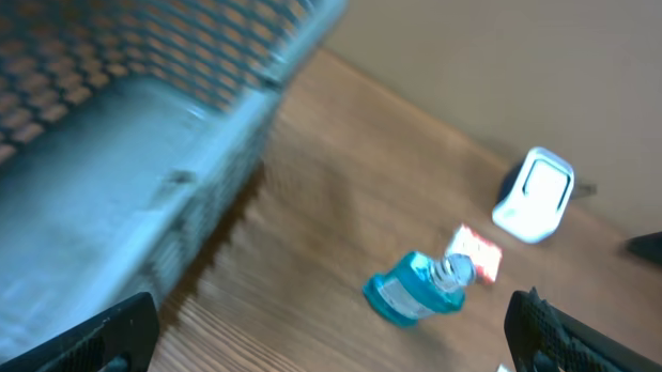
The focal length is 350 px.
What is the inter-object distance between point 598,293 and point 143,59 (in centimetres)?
80.0

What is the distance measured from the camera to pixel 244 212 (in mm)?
474

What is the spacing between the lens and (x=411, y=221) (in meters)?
0.542

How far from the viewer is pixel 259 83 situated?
22.3 centimetres

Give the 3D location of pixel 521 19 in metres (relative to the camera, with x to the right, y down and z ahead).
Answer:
(0.281, -0.245, 0.506)

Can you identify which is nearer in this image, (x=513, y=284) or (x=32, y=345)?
(x=32, y=345)

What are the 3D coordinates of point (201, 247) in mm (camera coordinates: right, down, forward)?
(-162, 77, 435)

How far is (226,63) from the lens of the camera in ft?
1.425

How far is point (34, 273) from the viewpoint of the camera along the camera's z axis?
1.167ft

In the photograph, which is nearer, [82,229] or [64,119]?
[82,229]

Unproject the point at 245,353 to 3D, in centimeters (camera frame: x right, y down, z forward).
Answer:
(-9.7, 19.0, 39.2)

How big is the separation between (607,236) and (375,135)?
48.8 centimetres

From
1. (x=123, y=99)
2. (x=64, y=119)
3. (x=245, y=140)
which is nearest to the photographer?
(x=245, y=140)

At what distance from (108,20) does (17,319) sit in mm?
342

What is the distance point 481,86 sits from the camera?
602 mm

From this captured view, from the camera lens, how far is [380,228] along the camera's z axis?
1.709 feet

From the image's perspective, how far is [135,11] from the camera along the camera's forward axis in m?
0.416

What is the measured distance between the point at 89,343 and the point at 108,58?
0.495 m

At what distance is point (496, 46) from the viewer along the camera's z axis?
1.793ft

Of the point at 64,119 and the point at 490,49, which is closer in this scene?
the point at 64,119

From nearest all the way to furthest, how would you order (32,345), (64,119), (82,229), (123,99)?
1. (32,345)
2. (82,229)
3. (64,119)
4. (123,99)

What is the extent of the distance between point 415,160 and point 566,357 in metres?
0.551

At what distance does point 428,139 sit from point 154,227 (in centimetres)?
56.2
